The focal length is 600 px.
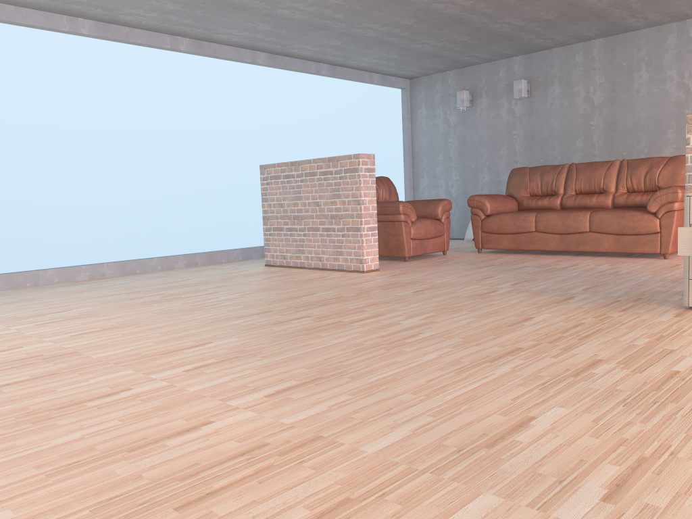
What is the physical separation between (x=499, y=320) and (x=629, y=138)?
5109 millimetres

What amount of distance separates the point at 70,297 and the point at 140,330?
171cm

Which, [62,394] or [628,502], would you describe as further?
[62,394]

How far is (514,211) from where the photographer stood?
6453mm

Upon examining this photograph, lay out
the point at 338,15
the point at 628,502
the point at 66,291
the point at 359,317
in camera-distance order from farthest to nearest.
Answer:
1. the point at 338,15
2. the point at 66,291
3. the point at 359,317
4. the point at 628,502

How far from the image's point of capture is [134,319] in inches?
141

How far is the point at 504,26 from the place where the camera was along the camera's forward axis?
656 cm

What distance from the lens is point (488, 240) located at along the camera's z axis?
21.7ft

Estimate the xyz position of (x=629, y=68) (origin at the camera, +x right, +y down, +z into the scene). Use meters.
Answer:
(3.34, -2.25, 7.06)

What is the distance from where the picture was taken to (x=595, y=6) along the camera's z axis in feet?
19.6

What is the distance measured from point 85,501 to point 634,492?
3.97ft

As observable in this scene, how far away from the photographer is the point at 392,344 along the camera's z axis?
269 centimetres

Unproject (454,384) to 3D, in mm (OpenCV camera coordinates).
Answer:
(376, 432, 2078)

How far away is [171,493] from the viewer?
4.50 ft

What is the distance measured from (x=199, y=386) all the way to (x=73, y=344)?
1140 mm

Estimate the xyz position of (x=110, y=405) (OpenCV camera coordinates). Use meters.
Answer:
(-0.79, 0.49, 2.01)

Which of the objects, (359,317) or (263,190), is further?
(263,190)

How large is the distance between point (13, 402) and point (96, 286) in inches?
131

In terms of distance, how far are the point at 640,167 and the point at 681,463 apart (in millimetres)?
5436

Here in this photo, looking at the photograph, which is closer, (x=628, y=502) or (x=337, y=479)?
(x=628, y=502)

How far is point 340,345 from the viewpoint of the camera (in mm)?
2704

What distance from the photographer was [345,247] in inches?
216

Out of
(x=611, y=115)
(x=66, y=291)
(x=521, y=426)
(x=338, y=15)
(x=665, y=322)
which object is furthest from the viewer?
(x=611, y=115)
